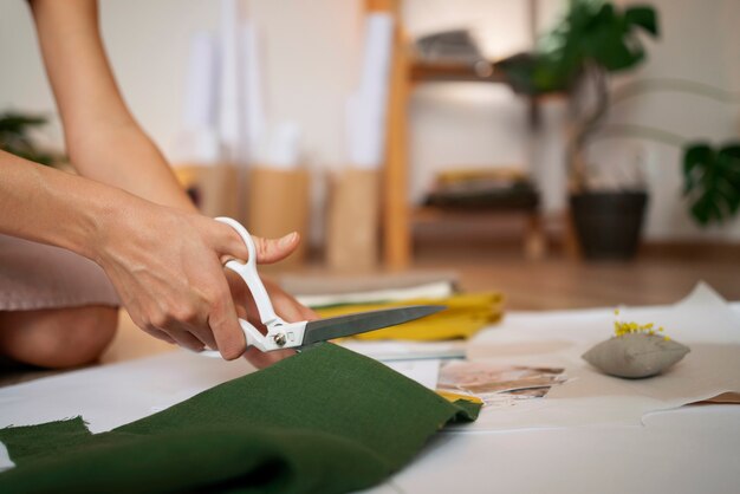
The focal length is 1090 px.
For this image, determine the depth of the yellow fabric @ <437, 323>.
1.48 m.

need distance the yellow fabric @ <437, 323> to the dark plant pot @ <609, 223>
1.64 m.

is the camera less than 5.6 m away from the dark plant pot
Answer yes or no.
Yes.

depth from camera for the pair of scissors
1.02 m.

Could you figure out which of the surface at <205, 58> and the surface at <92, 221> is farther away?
The surface at <205, 58>.

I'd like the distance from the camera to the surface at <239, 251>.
1.01 m.

